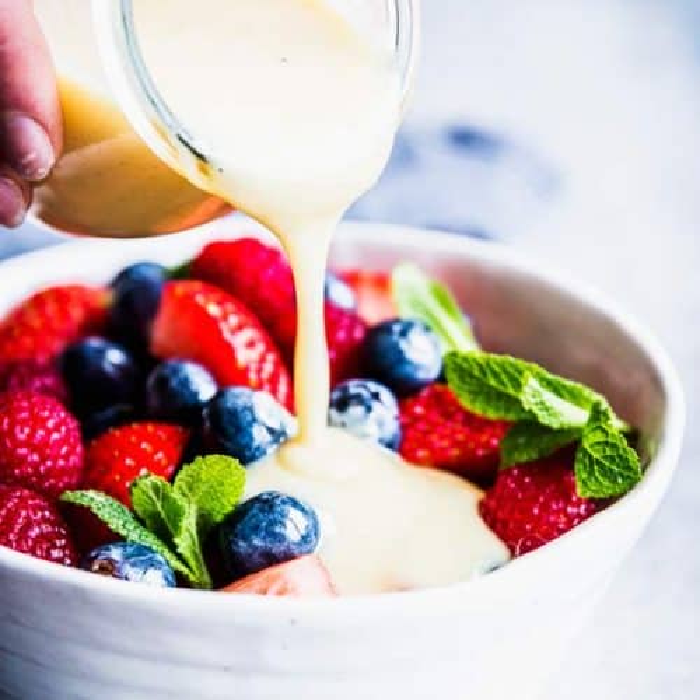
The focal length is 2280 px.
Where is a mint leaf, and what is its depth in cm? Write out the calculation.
Position in the image: (123, 524)
Edge pixels: (66, 492), (191, 574)
Size in pixels = √((191 - 66)² + (574 - 492)²) = 149 px
True size ≈ 2.3 cm
Distance = focal length · true size / size in pixels = 2280 · 2.3 / 149 = 35.2 cm
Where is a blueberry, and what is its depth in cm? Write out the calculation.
Position in the image: (268, 534)
Edge pixels: (221, 552), (315, 514)
Size in pixels = √((315 - 221)² + (552 - 514)²) = 101 px
True size ≈ 1.5 cm
Distance = focal length · true size / size in pixels = 2280 · 1.5 / 101 = 33.9 cm
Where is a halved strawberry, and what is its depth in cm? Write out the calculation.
Position in the image: (219, 338)
Edge pixels: (161, 300), (290, 387)
Size in pixels = √((290 - 161)² + (387 - 300)²) = 156 px
True size ≈ 2.7 cm
Distance = focal length · true size / size in pixels = 2280 · 2.7 / 156 = 39.5 cm
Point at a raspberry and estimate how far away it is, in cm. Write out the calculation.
Position in the image: (535, 503)
Edge pixels: (487, 524), (574, 486)
Size in pixels = √((574 - 487)² + (524 - 486)²) = 95 px
True size ≈ 1.5 cm
Distance = focal length · true size / size in pixels = 2280 · 1.5 / 95 = 36.0 cm
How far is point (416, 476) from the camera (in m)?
0.380
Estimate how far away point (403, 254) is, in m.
0.434
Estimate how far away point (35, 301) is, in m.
0.416
